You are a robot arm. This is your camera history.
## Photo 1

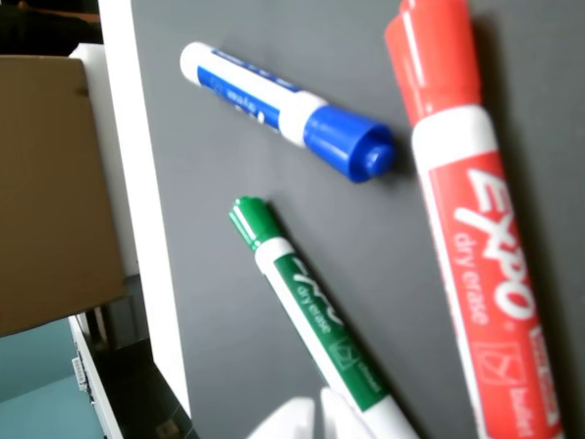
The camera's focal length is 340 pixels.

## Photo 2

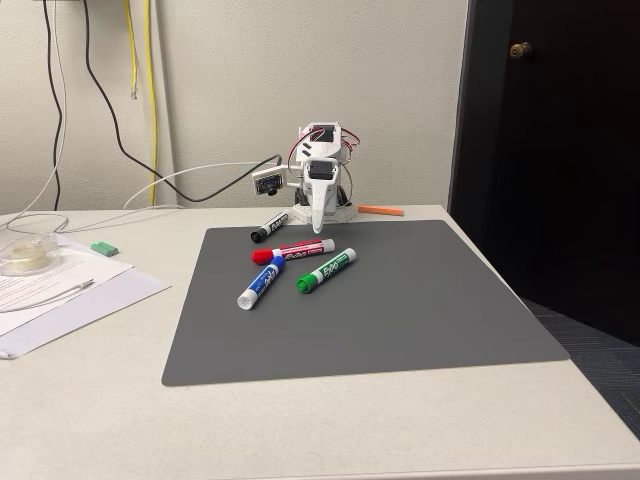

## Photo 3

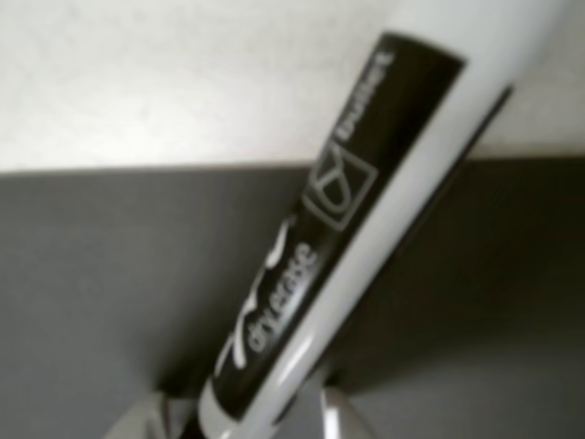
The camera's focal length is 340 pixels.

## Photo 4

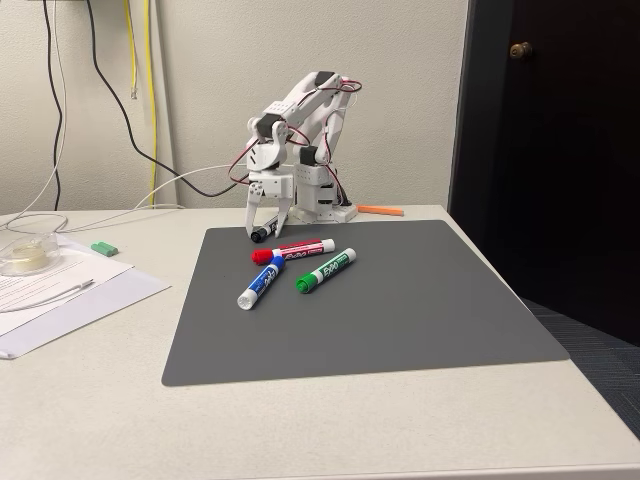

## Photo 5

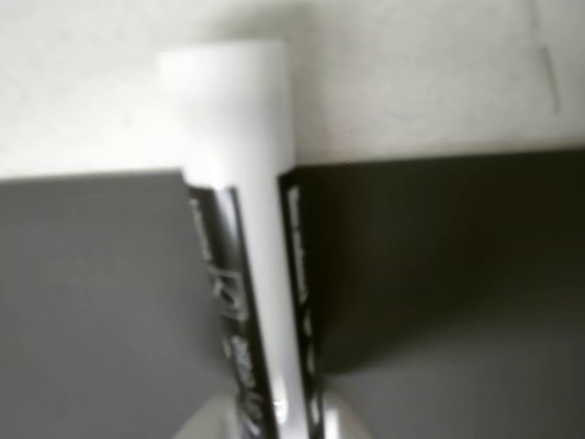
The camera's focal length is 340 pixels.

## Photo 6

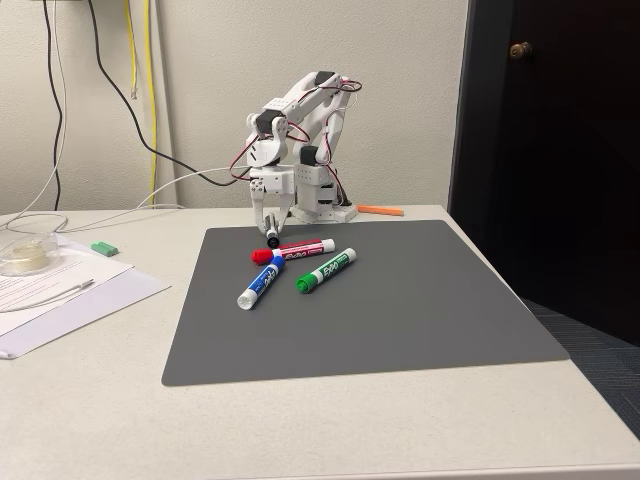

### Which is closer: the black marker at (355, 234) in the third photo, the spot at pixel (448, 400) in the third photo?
The black marker at (355, 234) in the third photo.

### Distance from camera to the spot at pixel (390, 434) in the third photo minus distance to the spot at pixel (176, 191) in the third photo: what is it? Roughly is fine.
Approximately 3 cm.

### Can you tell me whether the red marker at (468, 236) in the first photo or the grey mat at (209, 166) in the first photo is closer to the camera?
The red marker.

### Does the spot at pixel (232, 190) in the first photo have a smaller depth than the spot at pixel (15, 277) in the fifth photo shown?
No.

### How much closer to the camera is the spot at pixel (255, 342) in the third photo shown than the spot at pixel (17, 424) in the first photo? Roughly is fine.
309 cm.

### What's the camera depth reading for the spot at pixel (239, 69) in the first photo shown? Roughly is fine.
Approximately 14 cm.

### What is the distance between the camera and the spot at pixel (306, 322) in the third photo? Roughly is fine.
Approximately 6 cm.

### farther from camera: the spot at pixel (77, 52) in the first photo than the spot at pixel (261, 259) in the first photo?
Yes.

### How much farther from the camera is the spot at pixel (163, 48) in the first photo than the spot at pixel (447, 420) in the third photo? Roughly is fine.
13 cm.

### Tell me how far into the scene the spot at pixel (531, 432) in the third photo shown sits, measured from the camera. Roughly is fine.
Approximately 10 cm.

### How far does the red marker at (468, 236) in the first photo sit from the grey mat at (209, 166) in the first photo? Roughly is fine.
Approximately 17 cm.

